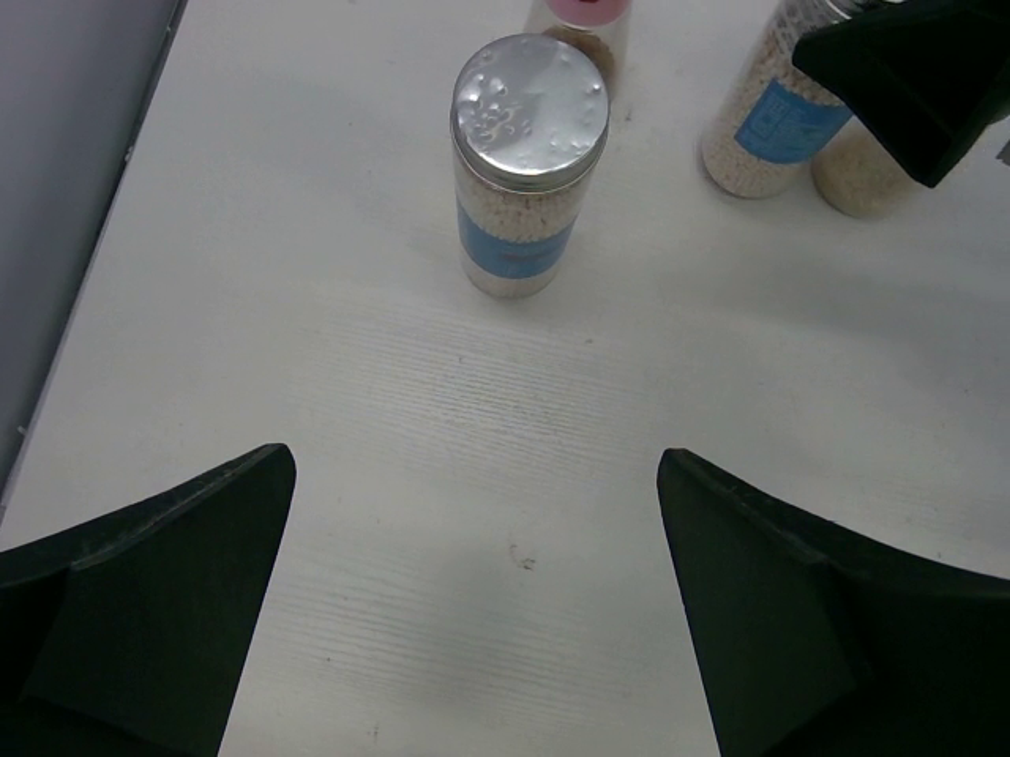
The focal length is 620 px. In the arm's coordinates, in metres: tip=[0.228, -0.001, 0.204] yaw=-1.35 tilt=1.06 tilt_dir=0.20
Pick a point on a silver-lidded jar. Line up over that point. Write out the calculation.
Silver-lidded jar: pixel (531, 106)
Spot straight below the gripper: (473, 483)
Offset right in the picture ≈ 0.018 m
Offset up in the picture ≈ 0.127 m
Picture right, in the arm's axes = (cos(yaw), sin(yaw)) = (cos(-1.35), sin(-1.35)) = (0.219, -0.976)
Picture up, in the arm's axes = (-sin(yaw), cos(yaw)) = (0.976, 0.219)
Move = offset right × picture right + offset up × picture up = 0.018 × (0.219, -0.976) + 0.127 × (0.976, 0.219) = (0.128, 0.010) m
Goal = tip + move = (0.228, -0.001) + (0.128, 0.010) = (0.356, 0.009) m
Length of the move = √(0.128² + 0.010²) = 0.128 m
Lined up to begin with (within 0.02 m)? 0.128 ≥ 0.02, so no
